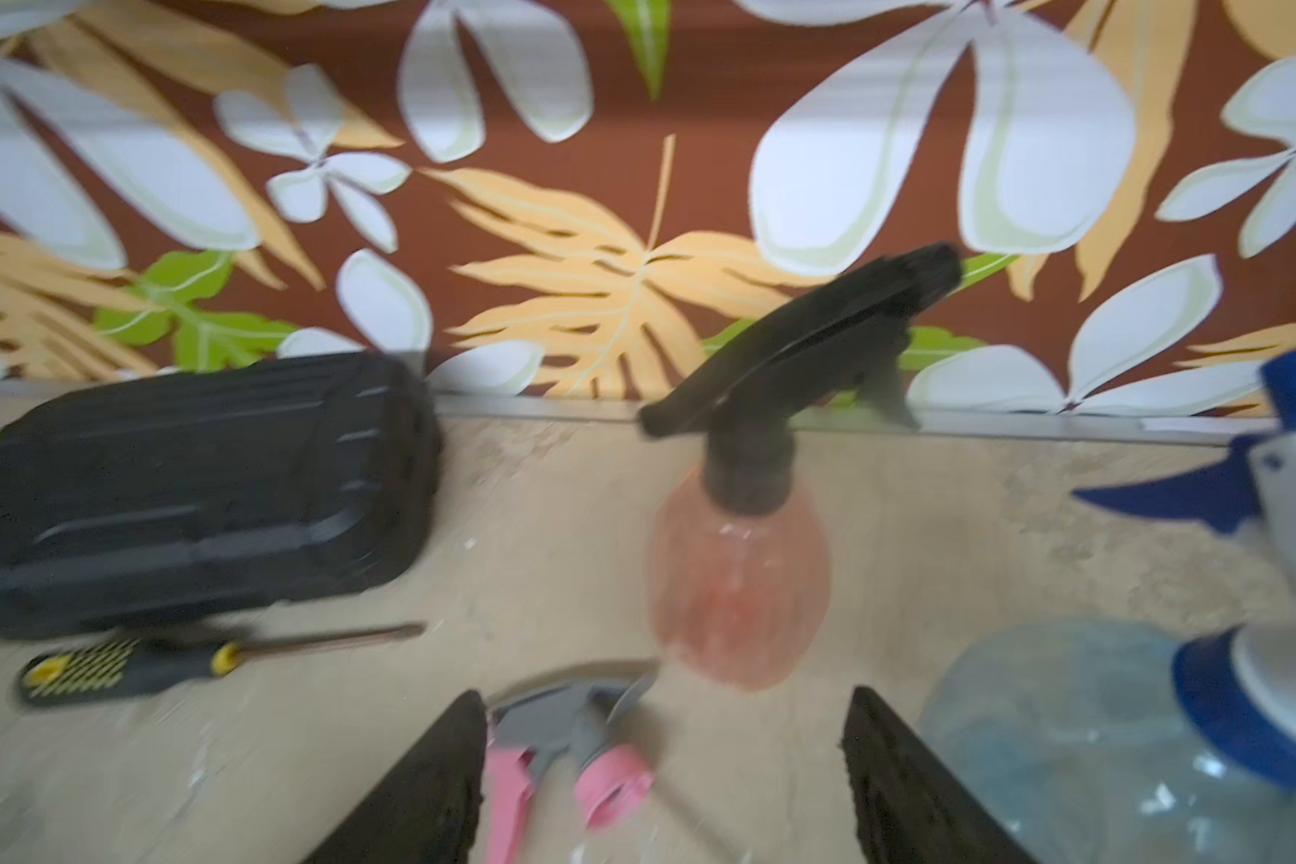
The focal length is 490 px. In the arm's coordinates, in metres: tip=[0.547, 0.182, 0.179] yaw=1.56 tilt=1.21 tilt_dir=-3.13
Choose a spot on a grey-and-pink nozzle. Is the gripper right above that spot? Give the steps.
Grey-and-pink nozzle: at (559, 719)
Spot straight below the gripper: (684, 831)
Gap right in the picture ≈ -0.057 m
Gap up in the picture ≈ 0.038 m
Picture right, in the arm's axes = (cos(yaw), sin(yaw)) = (cos(1.56), sin(1.56)) = (0.011, 1.000)
Picture up, in the arm's axes = (-sin(yaw), cos(yaw)) = (-1.000, 0.011)
Move = gap right × picture right + gap up × picture up = -0.057 × (0.011, 1.000) + 0.038 × (-1.000, 0.011) = (-0.039, -0.057) m
Target = tip + move = (0.547, 0.182) + (-0.039, -0.057) = (0.508, 0.125) m
Distance to move = √((-0.039)² + (-0.057)²) = 0.069 m
Lined up (within 0.02 m)? 0.069 ≥ 0.02, so no
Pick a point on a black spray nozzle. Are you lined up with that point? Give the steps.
Black spray nozzle: at (828, 345)
Spot straight below the gripper: (684, 831)
Gap right in the picture ≈ 0.044 m
Gap up in the picture ≈ 0.078 m
Picture right, in the arm's axes = (cos(yaw), sin(yaw)) = (cos(1.56), sin(1.56)) = (0.011, 1.000)
Picture up, in the arm's axes = (-sin(yaw), cos(yaw)) = (-1.000, 0.011)
Move = gap right × picture right + gap up × picture up = 0.044 × (0.011, 1.000) + 0.078 × (-1.000, 0.011) = (-0.078, 0.045) m
Target = tip + move = (0.547, 0.182) + (-0.078, 0.045) = (0.469, 0.227) m
Distance to move = √((-0.078)² + 0.045²) = 0.090 m
Lined up (within 0.02 m)? 0.090 ≥ 0.02, so no
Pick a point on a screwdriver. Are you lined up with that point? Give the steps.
Screwdriver: at (126, 667)
Spot straight below the gripper: (684, 831)
Gap right in the picture ≈ -0.279 m
Gap up in the picture ≈ 0.059 m
Picture right, in the arm's axes = (cos(yaw), sin(yaw)) = (cos(1.56), sin(1.56)) = (0.011, 1.000)
Picture up, in the arm's axes = (-sin(yaw), cos(yaw)) = (-1.000, 0.011)
Move = gap right × picture right + gap up × picture up = -0.279 × (0.011, 1.000) + 0.059 × (-1.000, 0.011) = (-0.062, -0.278) m
Target = tip + move = (0.547, 0.182) + (-0.062, -0.278) = (0.485, -0.096) m
Distance to move = √((-0.062)² + (-0.278)²) = 0.285 m
Lined up (within 0.02 m)? 0.285 ≥ 0.02, so no
